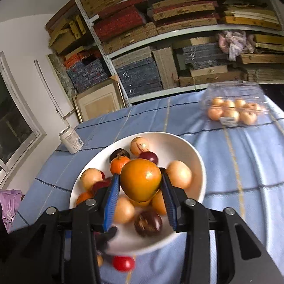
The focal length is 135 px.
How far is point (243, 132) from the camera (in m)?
0.234
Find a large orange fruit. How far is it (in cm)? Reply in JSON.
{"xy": [140, 179], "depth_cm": 10.6}
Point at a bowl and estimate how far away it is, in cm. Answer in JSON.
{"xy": [192, 153], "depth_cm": 21.6}
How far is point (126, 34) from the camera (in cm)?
87.0
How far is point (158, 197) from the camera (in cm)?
17.4
